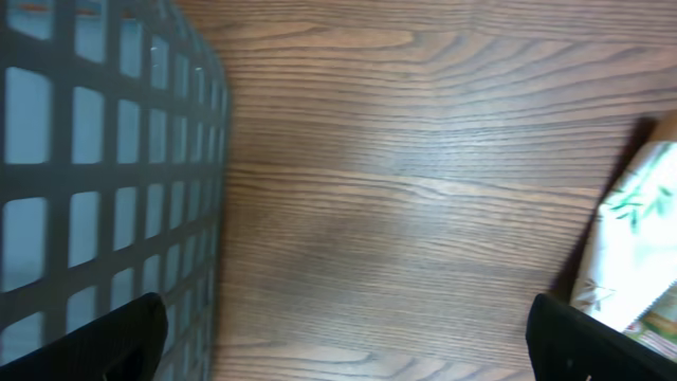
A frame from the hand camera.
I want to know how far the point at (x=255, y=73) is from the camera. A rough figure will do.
30 centimeters

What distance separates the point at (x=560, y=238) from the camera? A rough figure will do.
29 centimeters

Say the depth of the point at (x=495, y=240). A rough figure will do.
30 centimeters

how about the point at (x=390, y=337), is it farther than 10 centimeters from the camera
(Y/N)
Y

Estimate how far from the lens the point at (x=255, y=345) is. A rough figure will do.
32 centimeters

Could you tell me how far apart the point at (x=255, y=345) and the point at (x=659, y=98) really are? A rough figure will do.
41 centimeters

